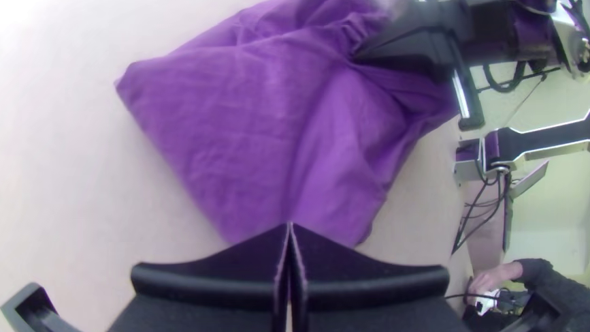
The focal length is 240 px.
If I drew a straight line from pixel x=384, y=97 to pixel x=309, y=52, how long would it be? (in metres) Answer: ~0.087 m
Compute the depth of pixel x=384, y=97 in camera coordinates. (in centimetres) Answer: ~20.5 cm
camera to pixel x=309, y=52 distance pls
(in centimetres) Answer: ~16.4 cm
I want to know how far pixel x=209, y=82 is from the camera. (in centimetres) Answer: ~12.3 cm
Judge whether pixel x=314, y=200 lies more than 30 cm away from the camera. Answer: nope
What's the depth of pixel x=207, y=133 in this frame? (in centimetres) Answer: ~12.5 cm
